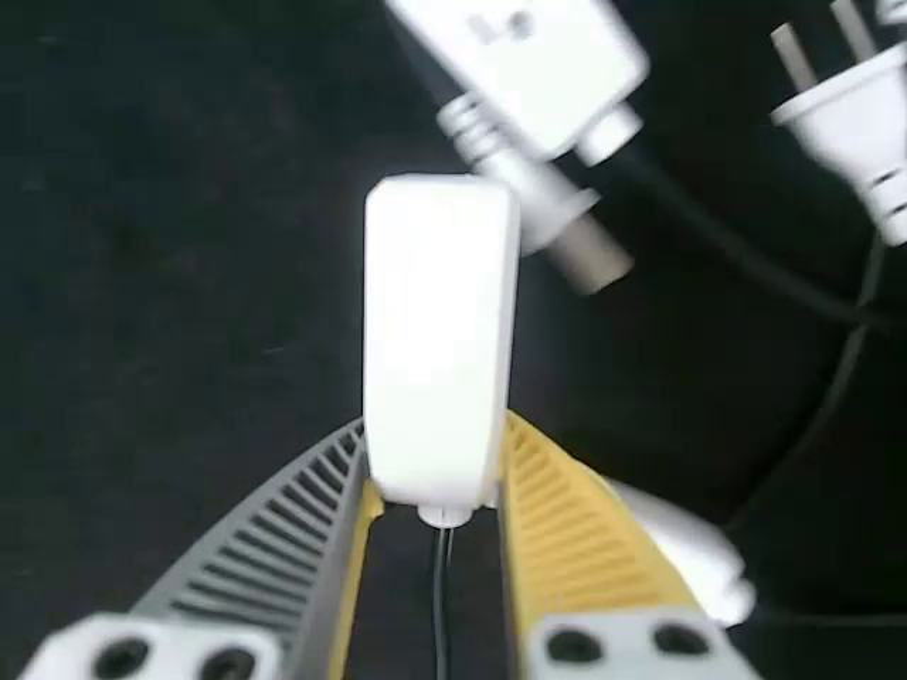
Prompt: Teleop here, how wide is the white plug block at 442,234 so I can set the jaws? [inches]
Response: 0.9 inches

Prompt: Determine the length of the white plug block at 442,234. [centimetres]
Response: 6.0 centimetres

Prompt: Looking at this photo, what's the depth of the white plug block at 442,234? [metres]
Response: 0.095 metres

